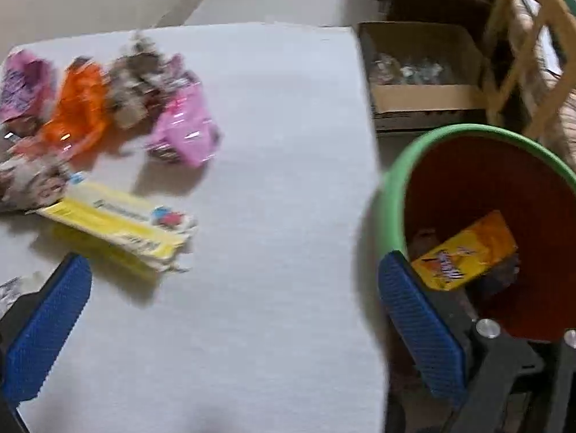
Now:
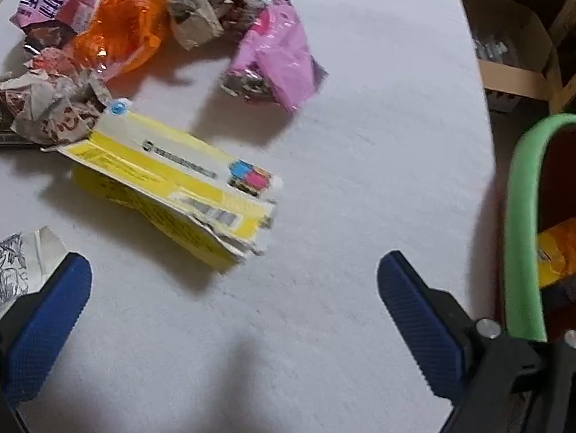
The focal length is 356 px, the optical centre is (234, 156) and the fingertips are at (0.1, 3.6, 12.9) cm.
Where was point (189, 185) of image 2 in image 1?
[127, 227]
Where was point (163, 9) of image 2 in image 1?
[103, 101]
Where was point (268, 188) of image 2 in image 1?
[182, 223]
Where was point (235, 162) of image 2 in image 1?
[158, 208]
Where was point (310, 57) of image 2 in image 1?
[209, 125]
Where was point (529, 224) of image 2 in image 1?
[393, 227]
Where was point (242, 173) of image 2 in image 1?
[163, 215]
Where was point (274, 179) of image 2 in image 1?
[185, 217]
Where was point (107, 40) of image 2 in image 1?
[67, 127]
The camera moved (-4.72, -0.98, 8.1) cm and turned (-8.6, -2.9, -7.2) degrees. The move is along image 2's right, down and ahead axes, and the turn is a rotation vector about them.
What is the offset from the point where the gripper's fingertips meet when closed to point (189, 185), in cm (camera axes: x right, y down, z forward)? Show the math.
Match in image 1: (127, 227)
Lens distortion: too large to triangulate
Depth ≈ 18.8 cm
Right of the camera = (x − centre x) × depth / focal length = (189 − 234) × 18.8 / 356 = -2.4 cm
Down from the camera = (y − centre y) × depth / focal length = (185 − 156) × 18.8 / 356 = 1.5 cm
Offset = (right, down, depth) − fingertips = (-2.4, 1.5, 18.8) − (0.1, 3.6, 12.9) = (-2.5, -2.1, 5.9) cm
Between the fingers? no
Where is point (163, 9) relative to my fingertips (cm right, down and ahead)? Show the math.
Match in image 1: (103, 101)
Lens distortion: too large to triangulate
Depth ≈ 24.8 cm
Right of the camera ≈ -5.4 cm
Down from the camera ≈ -11.0 cm
Offset = (right, down, depth) − fingertips = (-5.4, -11.0, 24.8) − (0.1, 3.6, 12.9) = (-5.5, -14.6, 11.9) cm
Between the fingers? no
